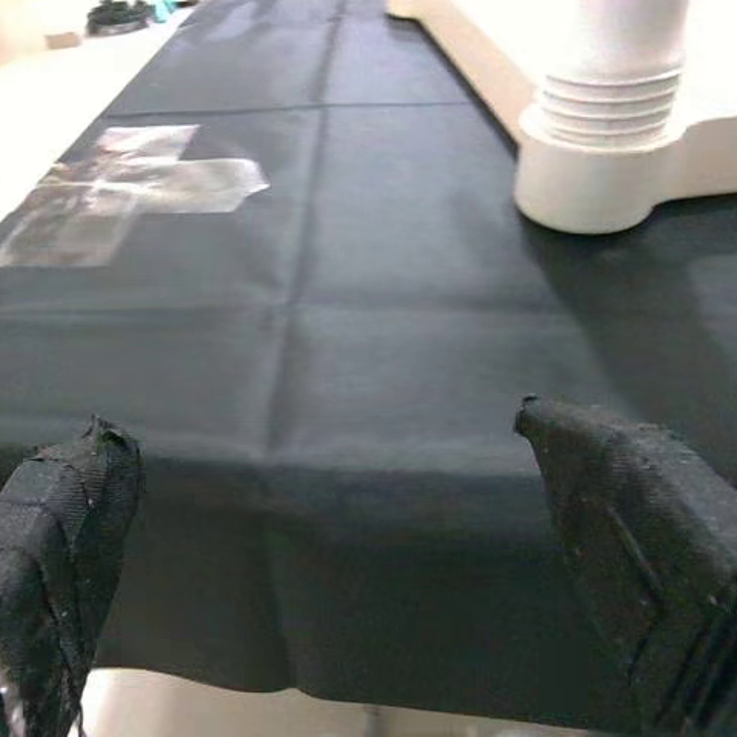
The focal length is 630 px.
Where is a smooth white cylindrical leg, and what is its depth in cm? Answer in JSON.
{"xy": [602, 137], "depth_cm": 24.6}
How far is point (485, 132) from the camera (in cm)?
35.6
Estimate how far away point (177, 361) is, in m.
0.234
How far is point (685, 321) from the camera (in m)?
0.220
